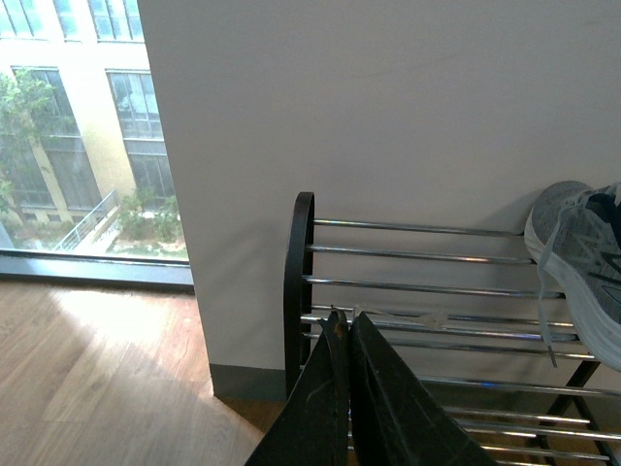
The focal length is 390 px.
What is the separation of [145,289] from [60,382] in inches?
12.86

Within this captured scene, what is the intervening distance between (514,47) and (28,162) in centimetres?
114.7

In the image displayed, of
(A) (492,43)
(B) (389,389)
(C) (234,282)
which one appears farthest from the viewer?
(C) (234,282)

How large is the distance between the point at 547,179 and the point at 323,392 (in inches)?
19.67

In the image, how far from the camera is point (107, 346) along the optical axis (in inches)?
37.37

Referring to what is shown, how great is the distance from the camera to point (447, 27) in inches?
15.29

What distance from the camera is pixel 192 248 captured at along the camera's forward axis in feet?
1.934

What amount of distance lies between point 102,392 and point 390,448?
3.142 ft

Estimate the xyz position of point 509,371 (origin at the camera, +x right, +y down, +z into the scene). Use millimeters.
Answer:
(352, 234, 677)

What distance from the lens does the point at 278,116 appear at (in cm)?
46.2

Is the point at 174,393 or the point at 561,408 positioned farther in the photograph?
the point at 174,393

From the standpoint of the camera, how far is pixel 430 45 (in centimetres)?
40.0

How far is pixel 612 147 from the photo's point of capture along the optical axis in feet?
1.442

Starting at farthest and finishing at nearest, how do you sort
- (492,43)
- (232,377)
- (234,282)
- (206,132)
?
(232,377) → (234,282) → (206,132) → (492,43)

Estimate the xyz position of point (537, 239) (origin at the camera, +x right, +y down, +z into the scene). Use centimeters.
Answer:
(25.0, 0.1, 42.3)

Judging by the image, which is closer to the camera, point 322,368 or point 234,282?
point 322,368

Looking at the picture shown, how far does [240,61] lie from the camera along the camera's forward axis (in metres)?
0.430

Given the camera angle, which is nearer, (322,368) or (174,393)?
(322,368)

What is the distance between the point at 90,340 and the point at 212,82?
2.646ft

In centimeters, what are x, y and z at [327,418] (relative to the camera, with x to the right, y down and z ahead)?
(0.3, 3.1, 6.6)

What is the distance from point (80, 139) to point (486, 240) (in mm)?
955

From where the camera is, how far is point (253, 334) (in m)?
0.683

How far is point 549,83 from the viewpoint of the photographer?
40.9cm
